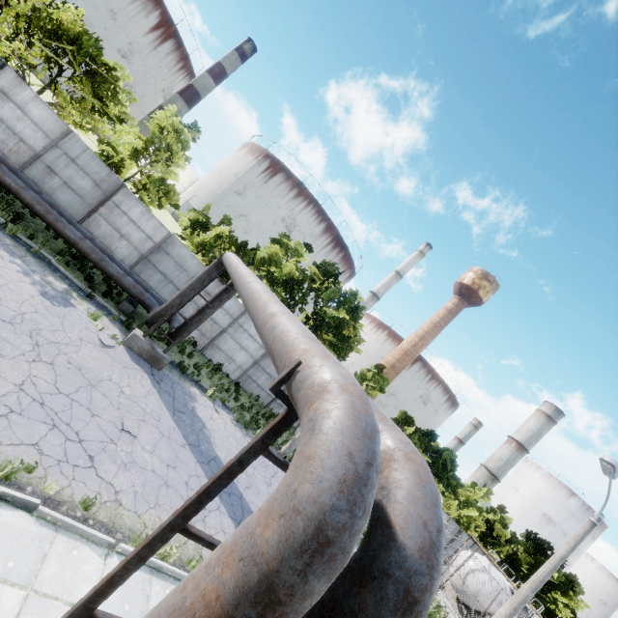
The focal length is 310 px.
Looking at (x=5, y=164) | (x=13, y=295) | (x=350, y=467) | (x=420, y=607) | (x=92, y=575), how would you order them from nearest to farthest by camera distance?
(x=350, y=467) → (x=420, y=607) → (x=92, y=575) → (x=13, y=295) → (x=5, y=164)

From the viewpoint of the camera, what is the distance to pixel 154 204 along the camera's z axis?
1728cm

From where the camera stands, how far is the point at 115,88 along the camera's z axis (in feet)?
56.7

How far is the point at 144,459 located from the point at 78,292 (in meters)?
7.42

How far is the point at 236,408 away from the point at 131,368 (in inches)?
238

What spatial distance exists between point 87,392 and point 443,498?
39223 mm

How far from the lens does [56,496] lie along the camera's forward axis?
562cm

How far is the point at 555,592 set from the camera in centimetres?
2983

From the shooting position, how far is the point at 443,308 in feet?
220

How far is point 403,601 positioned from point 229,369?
17.9 metres

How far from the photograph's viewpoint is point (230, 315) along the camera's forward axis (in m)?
18.2

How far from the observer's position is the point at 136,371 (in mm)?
11016

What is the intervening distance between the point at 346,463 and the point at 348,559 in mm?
507

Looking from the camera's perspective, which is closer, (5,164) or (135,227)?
(5,164)

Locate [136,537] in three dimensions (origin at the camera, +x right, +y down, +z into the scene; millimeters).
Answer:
(-3382, 4481, 6062)

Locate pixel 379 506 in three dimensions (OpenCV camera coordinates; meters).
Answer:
(0.58, 1.61, 2.51)

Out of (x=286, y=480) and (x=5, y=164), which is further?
(x=5, y=164)

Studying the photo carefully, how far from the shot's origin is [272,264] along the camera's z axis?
25297mm

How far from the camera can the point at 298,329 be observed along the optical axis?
351 cm

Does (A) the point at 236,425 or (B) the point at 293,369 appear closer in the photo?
(B) the point at 293,369

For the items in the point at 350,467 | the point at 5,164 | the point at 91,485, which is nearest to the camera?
the point at 350,467

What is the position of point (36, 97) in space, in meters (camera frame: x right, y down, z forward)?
(-11.58, -9.00, 13.12)

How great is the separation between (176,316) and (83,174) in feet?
25.3
